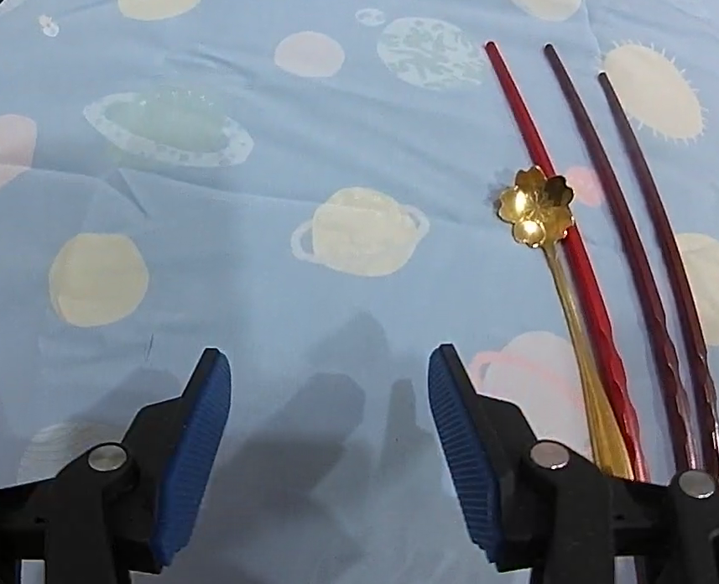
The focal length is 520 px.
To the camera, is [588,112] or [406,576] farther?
[588,112]

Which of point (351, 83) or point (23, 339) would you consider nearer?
point (23, 339)

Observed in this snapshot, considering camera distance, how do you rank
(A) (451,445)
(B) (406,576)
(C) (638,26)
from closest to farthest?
(A) (451,445)
(B) (406,576)
(C) (638,26)

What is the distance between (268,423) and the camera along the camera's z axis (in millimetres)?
141

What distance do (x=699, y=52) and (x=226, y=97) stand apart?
0.892 feet

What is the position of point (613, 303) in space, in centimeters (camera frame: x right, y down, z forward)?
(9.0, 0.6, 16.7)

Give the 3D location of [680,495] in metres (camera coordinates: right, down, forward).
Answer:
(0.053, 0.035, 0.068)

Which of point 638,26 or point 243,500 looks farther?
point 638,26

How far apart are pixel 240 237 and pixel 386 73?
3.72 inches

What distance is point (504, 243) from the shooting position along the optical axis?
0.17 metres

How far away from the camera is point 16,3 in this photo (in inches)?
7.80

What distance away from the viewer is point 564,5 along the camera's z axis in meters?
0.23

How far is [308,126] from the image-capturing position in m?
0.18

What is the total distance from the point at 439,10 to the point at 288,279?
0.513ft

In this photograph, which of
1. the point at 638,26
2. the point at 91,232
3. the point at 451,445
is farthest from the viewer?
the point at 638,26

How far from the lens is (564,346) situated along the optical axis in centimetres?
16.0

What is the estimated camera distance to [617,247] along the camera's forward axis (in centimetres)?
17.7

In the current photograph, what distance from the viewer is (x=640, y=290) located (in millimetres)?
170

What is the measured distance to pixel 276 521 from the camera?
0.429 ft

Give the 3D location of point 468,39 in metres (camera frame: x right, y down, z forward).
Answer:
(0.052, -0.114, 0.212)

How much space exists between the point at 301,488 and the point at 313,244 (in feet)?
0.25

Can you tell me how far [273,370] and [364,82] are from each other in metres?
0.12

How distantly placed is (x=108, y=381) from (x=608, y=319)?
0.530 ft
